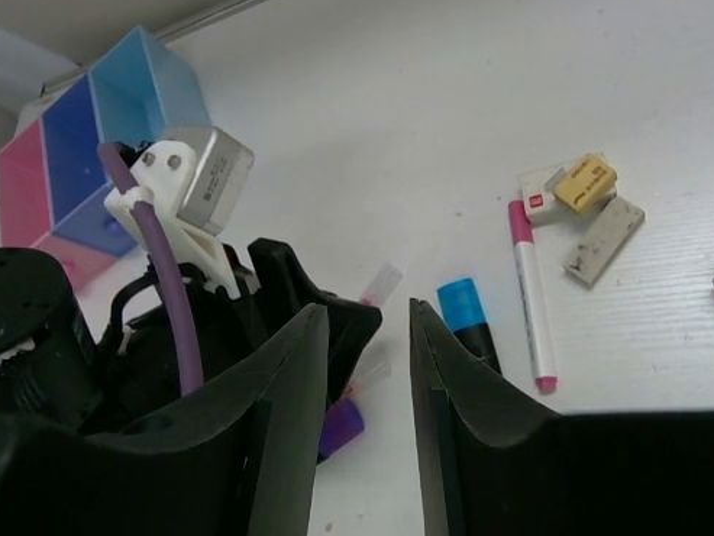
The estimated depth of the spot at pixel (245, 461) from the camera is 68 mm.
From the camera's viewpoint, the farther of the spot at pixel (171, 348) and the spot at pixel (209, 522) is the spot at pixel (171, 348).
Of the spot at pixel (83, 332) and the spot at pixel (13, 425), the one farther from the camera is the spot at pixel (83, 332).
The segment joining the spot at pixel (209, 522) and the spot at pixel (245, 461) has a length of 11 mm.
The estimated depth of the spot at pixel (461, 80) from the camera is 432 mm.
